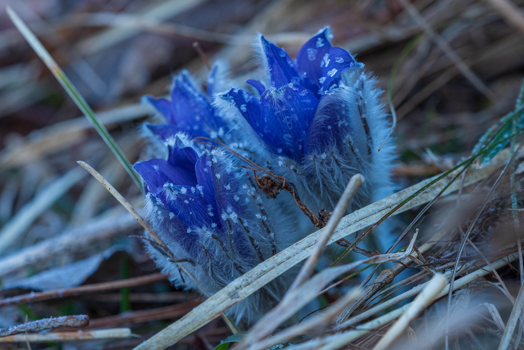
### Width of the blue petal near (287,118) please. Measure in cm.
1.2 cm

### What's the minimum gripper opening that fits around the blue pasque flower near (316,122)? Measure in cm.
3.5 cm

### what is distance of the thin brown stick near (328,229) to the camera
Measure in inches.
4.7 in

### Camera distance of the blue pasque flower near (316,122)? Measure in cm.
13.1 cm

